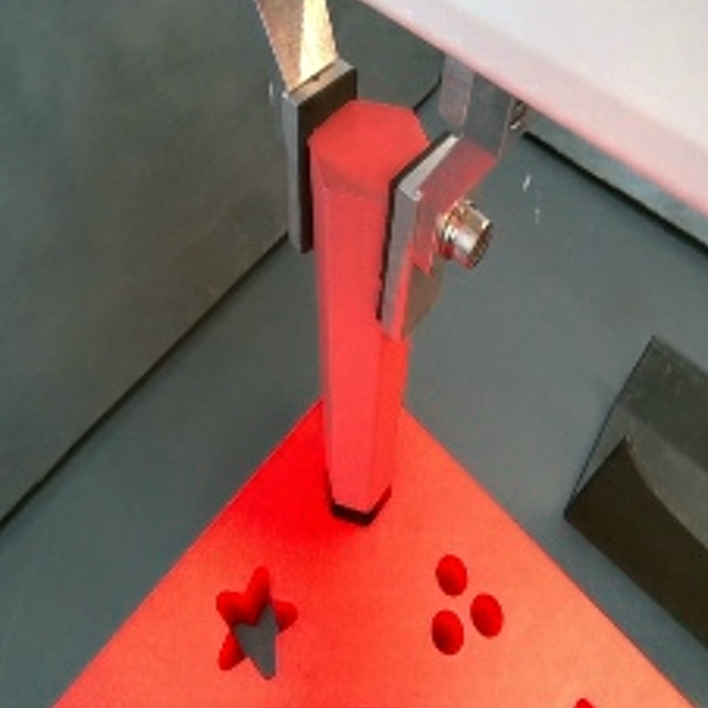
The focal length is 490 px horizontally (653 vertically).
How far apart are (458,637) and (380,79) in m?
0.35

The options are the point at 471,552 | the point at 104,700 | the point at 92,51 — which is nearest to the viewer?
the point at 104,700

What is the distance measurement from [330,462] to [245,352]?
160 mm

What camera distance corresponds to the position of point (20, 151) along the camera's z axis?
271 mm

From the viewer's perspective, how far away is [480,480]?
0.31m

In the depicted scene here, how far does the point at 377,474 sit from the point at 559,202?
1.042 feet

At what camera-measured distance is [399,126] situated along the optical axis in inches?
5.16

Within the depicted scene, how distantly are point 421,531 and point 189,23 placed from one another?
0.951 ft

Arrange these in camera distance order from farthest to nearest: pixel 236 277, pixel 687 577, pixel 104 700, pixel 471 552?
1. pixel 236 277
2. pixel 687 577
3. pixel 471 552
4. pixel 104 700

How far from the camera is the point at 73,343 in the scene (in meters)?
0.29

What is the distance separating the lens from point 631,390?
13.10 inches

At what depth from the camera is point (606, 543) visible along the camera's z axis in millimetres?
292

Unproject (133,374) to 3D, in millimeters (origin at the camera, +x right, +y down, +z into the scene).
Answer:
(-147, 10, 318)

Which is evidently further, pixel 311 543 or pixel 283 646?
pixel 311 543

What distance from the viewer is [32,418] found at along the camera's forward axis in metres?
0.28

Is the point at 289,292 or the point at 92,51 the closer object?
the point at 92,51

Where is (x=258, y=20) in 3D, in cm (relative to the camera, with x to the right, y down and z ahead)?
(-7.1, -18.7, 36.3)

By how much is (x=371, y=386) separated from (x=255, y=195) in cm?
24.8

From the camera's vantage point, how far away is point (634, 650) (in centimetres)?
22.6

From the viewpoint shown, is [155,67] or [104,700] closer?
[104,700]

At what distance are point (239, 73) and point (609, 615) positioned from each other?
359 millimetres

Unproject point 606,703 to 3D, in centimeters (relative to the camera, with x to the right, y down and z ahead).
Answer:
(11.0, 11.4, 21.6)

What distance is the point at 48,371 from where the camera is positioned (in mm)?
285
